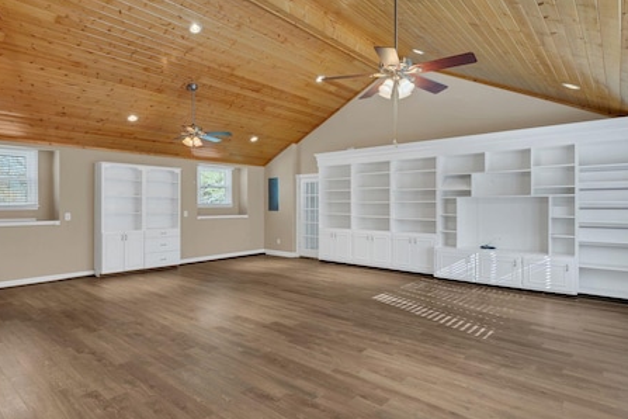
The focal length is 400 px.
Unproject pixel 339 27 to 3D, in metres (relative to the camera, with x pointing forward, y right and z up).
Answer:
(5.06, 0.31, 2.30)

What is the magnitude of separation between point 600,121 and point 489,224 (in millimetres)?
2154

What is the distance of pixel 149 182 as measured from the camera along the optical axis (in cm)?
821

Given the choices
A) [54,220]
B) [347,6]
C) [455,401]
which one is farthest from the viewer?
[54,220]

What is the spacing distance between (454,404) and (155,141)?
689cm

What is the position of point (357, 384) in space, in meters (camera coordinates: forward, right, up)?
(3.09, 0.33, -1.33)

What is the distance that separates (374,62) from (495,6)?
126 inches

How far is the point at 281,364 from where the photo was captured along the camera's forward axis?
3458mm

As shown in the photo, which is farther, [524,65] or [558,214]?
[558,214]

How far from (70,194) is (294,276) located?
14.0 feet

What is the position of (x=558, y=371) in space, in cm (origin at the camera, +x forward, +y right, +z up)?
(332, 198, -132)

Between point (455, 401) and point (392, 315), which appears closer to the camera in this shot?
point (455, 401)

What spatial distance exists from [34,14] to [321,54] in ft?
12.4

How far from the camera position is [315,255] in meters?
9.74

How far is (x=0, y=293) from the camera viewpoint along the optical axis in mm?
6045

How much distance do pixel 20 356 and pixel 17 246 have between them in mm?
3719

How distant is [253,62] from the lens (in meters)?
6.06

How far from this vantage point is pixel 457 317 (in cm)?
488

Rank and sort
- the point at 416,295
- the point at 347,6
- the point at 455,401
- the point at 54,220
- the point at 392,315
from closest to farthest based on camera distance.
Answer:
the point at 455,401 → the point at 347,6 → the point at 392,315 → the point at 416,295 → the point at 54,220

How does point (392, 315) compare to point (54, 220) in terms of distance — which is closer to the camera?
point (392, 315)

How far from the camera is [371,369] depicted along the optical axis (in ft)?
11.1

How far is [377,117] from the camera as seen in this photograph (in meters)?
8.58

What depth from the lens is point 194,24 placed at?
15.8 feet
